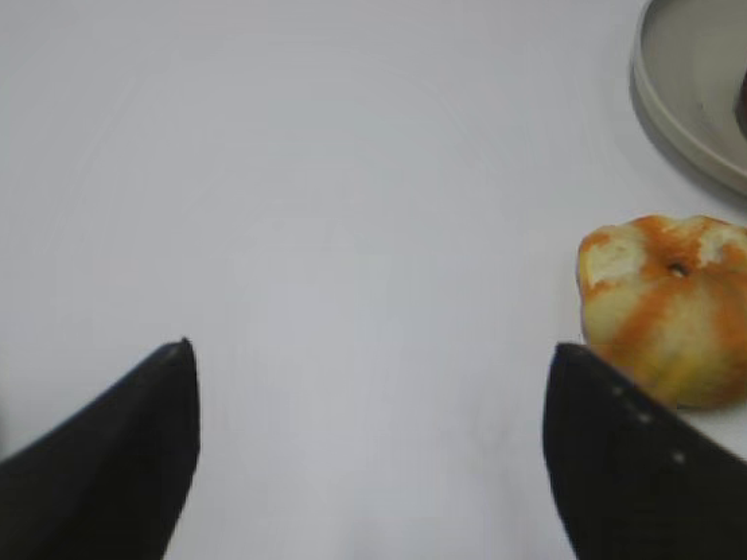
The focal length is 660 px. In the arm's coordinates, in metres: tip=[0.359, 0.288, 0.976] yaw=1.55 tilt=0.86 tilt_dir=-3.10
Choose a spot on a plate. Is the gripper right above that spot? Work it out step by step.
Plate: pixel (691, 63)
Spot straight below the gripper: (393, 508)
Error right in the image: about 0.200 m
Error up in the image: about 0.269 m
Image right, in the arm's axes = (cos(yaw), sin(yaw)) = (cos(1.55), sin(1.55)) = (0.021, 1.000)
Image up, in the arm's axes = (-sin(yaw), cos(yaw)) = (-1.000, 0.021)
Move = error right * image right + error up * image up = 0.200 * (0.021, 1.000) + 0.269 * (-1.000, 0.021) = (-0.265, 0.206) m
Target = tip + move = (0.359, 0.288) + (-0.265, 0.206) = (0.094, 0.494) m
Length of the move = sqrt((-0.265)^2 + 0.206^2) = 0.336 m
Lined up (within 0.02 m)? 0.336 >= 0.02, so no
